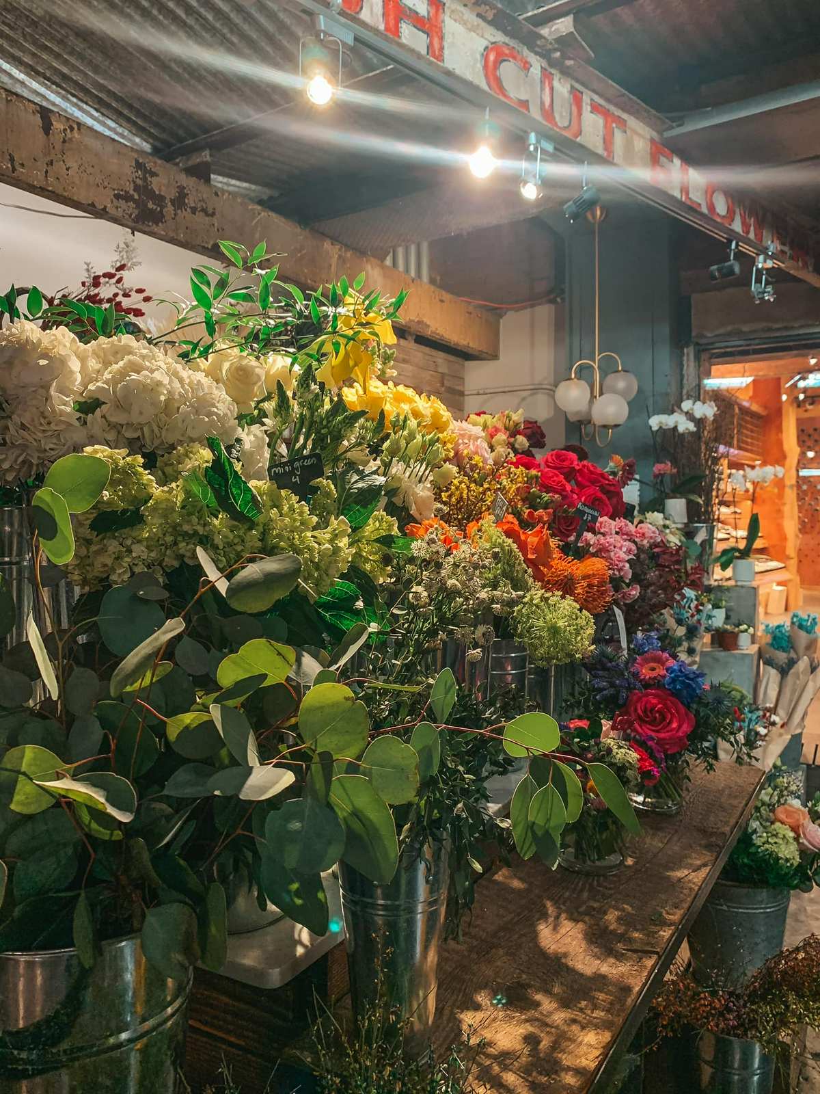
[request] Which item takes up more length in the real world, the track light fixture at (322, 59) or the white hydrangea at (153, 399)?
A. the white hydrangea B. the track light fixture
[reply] B
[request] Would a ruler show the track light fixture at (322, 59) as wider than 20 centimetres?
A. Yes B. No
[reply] B
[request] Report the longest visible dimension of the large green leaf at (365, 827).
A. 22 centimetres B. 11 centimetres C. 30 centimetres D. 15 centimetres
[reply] B
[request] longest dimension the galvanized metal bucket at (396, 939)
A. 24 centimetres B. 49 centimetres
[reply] A
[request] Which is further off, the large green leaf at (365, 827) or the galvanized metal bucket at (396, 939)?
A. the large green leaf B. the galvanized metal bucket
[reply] B
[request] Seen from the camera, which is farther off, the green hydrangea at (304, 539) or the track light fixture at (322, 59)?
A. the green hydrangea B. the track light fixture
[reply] B
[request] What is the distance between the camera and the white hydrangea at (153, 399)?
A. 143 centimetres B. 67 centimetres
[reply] A
